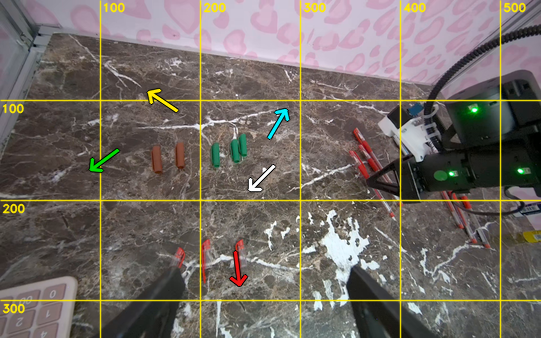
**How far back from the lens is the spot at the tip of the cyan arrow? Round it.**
44 centimetres

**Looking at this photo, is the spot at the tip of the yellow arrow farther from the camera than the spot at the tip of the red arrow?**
yes

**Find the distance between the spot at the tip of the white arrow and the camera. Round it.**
33 centimetres

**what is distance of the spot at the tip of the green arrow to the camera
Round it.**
28 centimetres

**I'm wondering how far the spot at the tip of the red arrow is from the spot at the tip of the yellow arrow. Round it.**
35 centimetres

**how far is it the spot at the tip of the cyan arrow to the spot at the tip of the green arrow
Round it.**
36 centimetres

